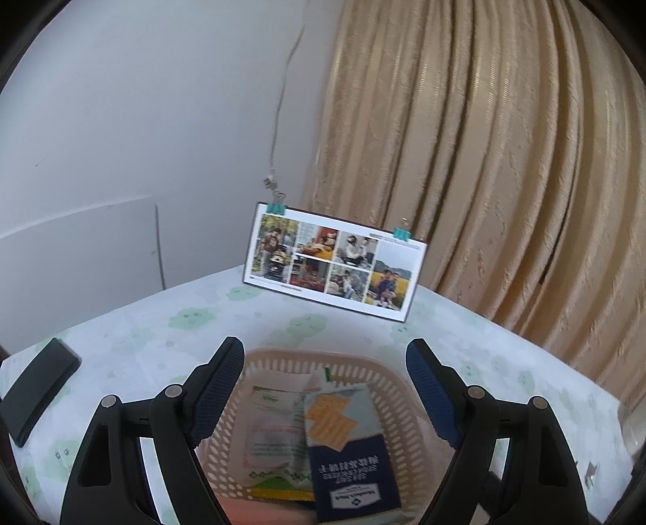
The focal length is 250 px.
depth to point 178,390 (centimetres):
7
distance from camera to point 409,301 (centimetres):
40
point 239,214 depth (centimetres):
92
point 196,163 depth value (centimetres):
69
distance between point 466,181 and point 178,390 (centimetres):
88
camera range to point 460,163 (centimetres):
69
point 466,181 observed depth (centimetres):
68
